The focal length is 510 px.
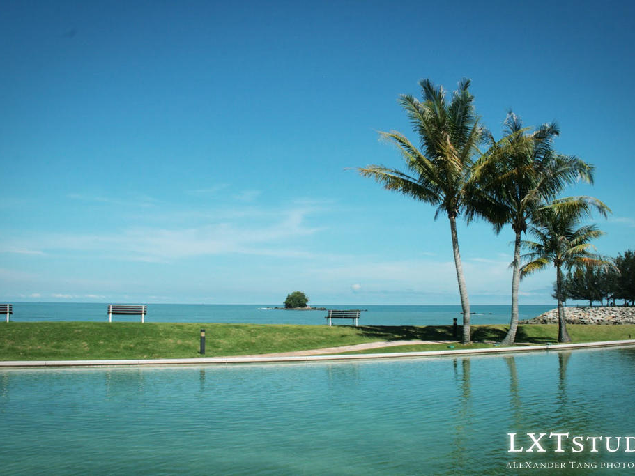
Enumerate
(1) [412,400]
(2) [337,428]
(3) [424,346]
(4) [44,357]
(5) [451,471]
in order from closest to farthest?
(5) [451,471]
(2) [337,428]
(1) [412,400]
(4) [44,357]
(3) [424,346]

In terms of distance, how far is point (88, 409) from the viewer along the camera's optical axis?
1192 cm

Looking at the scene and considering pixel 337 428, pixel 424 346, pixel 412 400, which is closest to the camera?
pixel 337 428

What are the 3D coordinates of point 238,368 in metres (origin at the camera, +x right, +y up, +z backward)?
(-2.87, -4.71, -18.39)

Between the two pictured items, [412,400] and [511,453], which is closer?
[511,453]

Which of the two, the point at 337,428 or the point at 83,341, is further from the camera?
the point at 83,341

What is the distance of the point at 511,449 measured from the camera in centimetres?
881

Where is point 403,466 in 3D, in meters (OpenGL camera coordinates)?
(1.35, -3.59, -7.97)

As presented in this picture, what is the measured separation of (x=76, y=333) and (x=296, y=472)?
18.9 metres

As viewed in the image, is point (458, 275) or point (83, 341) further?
point (458, 275)

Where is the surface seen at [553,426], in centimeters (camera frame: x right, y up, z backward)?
(483, -386, -1036)

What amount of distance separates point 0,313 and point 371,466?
91.6 feet

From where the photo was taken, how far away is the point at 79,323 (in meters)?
25.0

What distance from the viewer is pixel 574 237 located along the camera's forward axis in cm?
3204

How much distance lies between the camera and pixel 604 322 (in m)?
56.6

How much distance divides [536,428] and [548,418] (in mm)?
1007

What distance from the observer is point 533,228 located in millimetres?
31909

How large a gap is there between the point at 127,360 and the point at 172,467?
11790 mm

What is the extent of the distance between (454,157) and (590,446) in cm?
1960

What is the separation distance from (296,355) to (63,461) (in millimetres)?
14088

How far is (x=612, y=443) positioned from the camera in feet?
29.9

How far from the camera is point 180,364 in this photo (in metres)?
18.7

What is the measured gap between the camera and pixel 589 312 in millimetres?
60458
